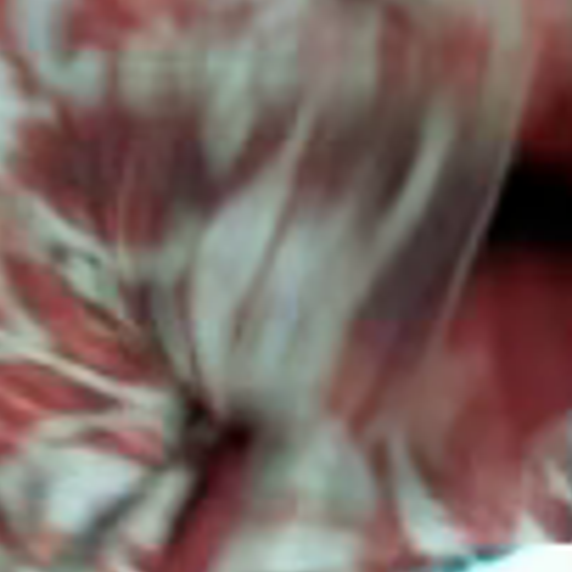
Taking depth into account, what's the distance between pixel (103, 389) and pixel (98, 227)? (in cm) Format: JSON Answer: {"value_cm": 3.4}
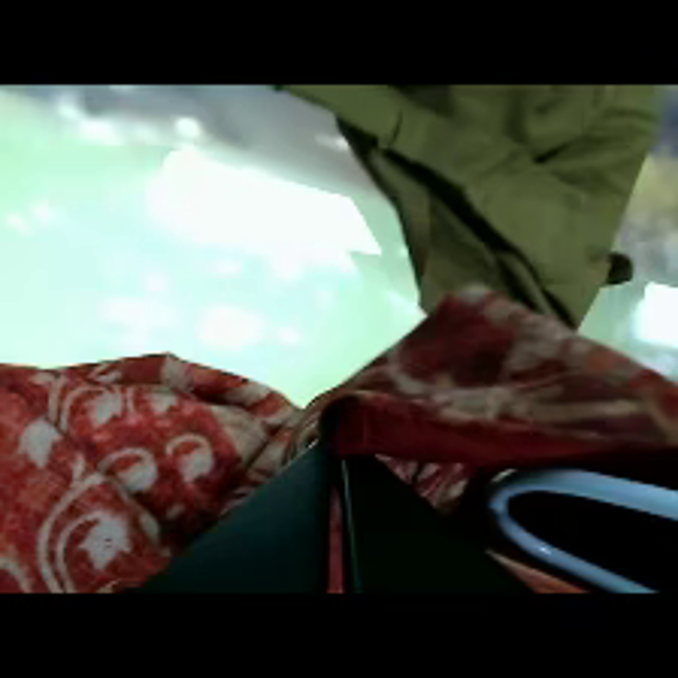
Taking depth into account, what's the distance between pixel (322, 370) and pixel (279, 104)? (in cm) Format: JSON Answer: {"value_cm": 15.0}
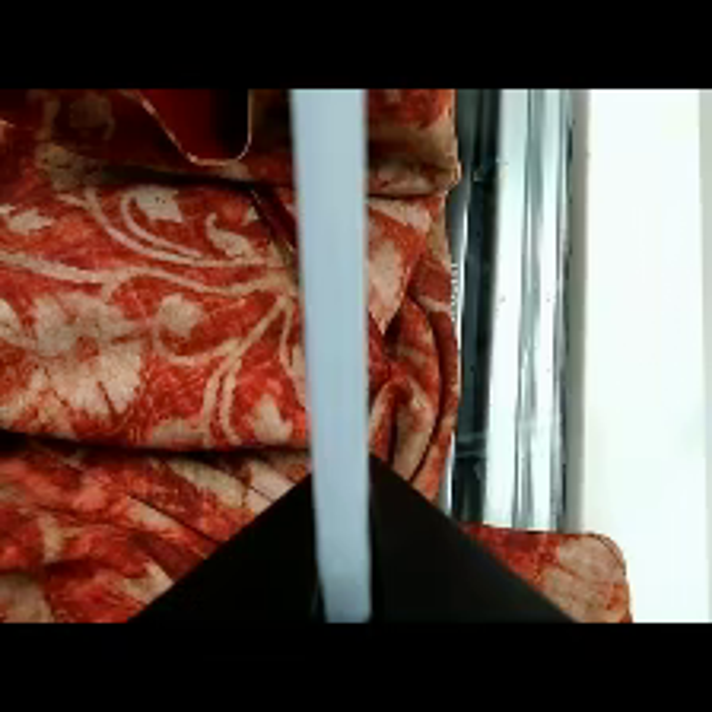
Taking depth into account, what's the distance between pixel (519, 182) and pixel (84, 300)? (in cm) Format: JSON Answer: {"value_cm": 22.3}
